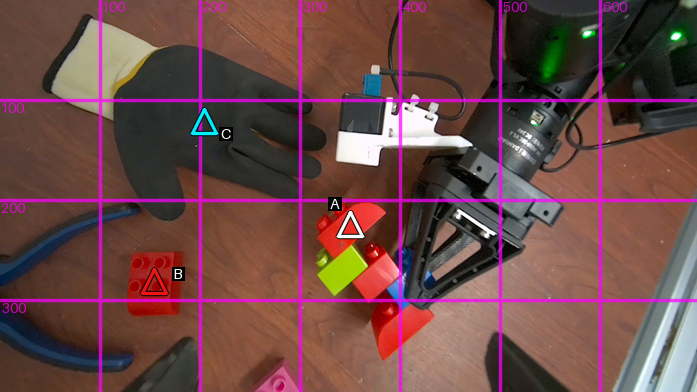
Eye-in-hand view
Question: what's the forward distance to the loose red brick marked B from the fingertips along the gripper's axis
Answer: 107 mm more.

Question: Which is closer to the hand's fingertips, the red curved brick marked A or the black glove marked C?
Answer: The red curved brick.

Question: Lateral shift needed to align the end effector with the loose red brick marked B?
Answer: Maybe 148 mm to the left.

